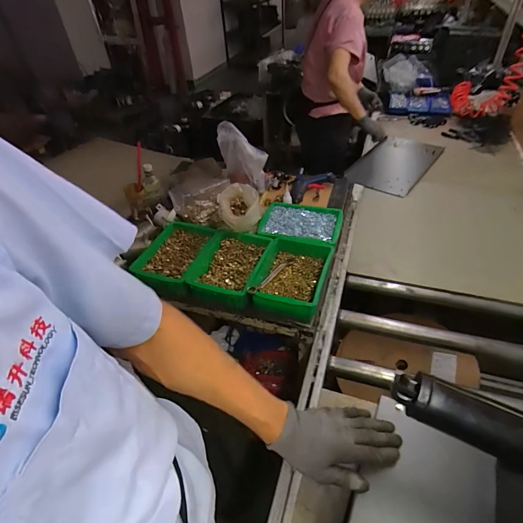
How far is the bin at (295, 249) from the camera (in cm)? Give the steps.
Edge pixels: (300, 239), (279, 317)
Actual size ≈ 22.2 cm
Size in the image = √((300 − 279)² + (317 − 239)²) = 81 px
Focal length ≈ 340 px
Distance from the camera = focal length × actual size ÷ size in the image = 340 × 22.2 ÷ 81 = 93.2 cm
